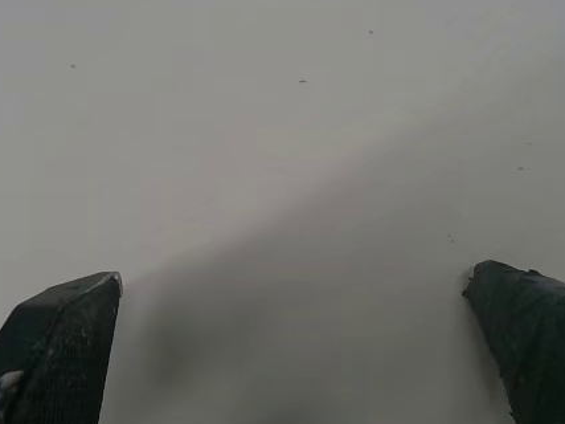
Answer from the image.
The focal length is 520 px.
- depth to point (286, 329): 108 millimetres
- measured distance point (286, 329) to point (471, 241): 44 millimetres
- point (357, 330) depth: 107 millimetres
